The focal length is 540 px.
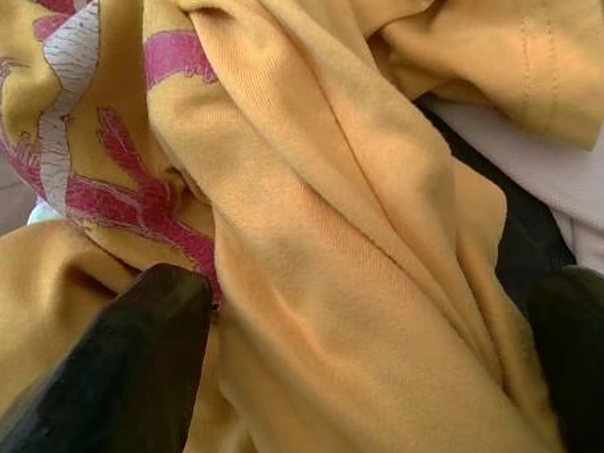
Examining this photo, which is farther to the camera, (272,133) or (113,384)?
(272,133)

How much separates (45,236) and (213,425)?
0.165 feet

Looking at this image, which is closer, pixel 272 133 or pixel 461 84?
pixel 272 133

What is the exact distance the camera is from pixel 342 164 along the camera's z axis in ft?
0.279

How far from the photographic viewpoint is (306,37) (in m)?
0.089

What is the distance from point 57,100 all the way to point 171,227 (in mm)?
30

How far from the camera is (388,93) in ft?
0.291

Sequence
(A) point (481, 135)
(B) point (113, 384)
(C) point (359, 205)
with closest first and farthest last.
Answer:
(B) point (113, 384) → (C) point (359, 205) → (A) point (481, 135)

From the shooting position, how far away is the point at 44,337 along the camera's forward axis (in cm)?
9.8

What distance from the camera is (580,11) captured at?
11.3 cm

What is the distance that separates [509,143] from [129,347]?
0.362 feet

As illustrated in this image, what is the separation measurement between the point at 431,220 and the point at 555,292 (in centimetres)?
2.5

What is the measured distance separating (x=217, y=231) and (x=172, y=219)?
17 millimetres

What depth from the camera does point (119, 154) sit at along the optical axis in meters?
0.105

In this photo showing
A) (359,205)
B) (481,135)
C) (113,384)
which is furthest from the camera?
(481,135)

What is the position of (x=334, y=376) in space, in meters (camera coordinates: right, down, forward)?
(0.005, 0.022, 0.079)

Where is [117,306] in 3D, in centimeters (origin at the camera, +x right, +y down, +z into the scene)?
(-2.7, 1.2, 8.0)

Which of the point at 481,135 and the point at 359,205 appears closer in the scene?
the point at 359,205

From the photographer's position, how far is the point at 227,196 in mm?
89

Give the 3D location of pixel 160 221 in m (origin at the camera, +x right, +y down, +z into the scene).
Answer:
(-0.028, -0.001, 0.107)

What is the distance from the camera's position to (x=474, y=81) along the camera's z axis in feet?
0.403

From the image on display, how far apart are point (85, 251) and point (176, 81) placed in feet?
0.124

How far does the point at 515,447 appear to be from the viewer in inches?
2.77
